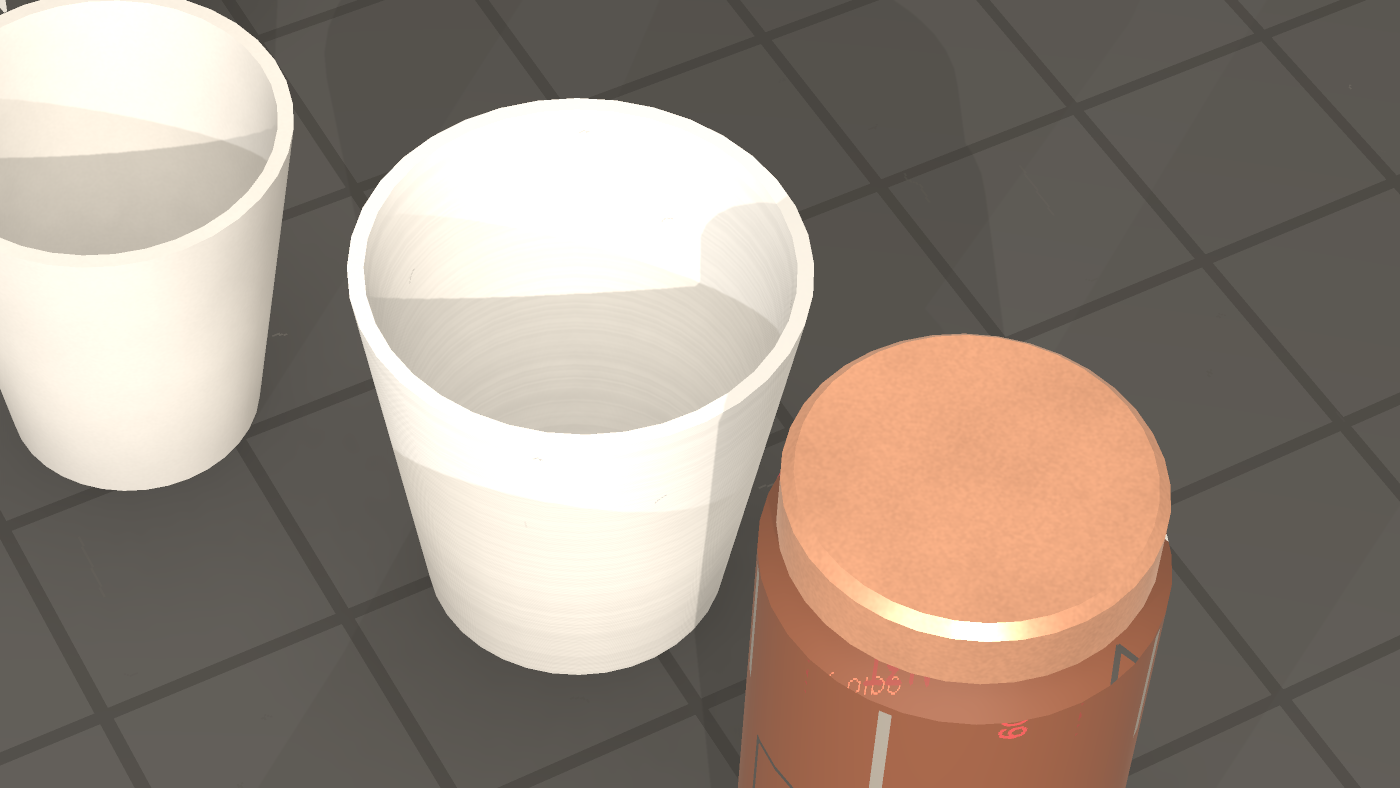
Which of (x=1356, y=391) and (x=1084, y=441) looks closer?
(x=1084, y=441)

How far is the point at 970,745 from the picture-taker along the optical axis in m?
0.559

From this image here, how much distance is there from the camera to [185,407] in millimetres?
704

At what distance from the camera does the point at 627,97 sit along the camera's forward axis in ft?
2.622

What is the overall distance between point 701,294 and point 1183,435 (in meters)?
0.113

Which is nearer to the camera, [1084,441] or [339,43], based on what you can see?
[1084,441]

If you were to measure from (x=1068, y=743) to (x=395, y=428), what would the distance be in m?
0.152

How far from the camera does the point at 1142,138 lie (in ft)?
2.615

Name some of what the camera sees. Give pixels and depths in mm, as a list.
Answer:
- cup (585, 333): 714 mm

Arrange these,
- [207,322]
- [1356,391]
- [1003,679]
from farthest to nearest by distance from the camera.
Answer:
[1356,391], [207,322], [1003,679]

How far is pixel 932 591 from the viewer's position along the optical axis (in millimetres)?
545

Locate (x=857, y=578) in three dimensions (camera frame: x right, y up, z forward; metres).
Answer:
(0.024, -0.028, 0.546)

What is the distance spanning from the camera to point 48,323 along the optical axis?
674 mm

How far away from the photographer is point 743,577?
71.6 cm

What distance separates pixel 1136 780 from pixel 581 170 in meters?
0.157

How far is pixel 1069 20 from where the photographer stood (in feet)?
2.689

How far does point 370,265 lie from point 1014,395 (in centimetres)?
14.1

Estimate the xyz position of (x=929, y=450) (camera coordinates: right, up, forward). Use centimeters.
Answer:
(3.6, -0.9, 56.3)
